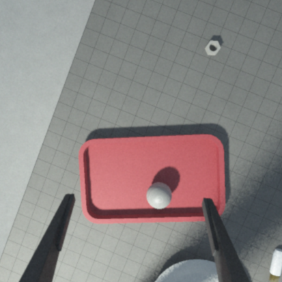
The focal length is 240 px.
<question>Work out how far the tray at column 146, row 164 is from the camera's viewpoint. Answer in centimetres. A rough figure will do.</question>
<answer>Seen from the camera, the tray at column 146, row 164 lies at a depth of 40 centimetres.</answer>
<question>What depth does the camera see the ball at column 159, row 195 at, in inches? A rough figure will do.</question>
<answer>Measured from the camera, the ball at column 159, row 195 is 14 inches away.</answer>
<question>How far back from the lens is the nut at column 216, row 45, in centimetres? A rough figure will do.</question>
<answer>The estimated depth of the nut at column 216, row 45 from the camera is 37 centimetres.</answer>
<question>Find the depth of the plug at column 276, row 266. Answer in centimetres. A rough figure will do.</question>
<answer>The plug at column 276, row 266 has a depth from the camera of 39 centimetres.</answer>
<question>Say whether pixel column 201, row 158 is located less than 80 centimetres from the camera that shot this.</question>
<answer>Yep.</answer>
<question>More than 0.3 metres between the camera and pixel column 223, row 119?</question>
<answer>Yep.</answer>
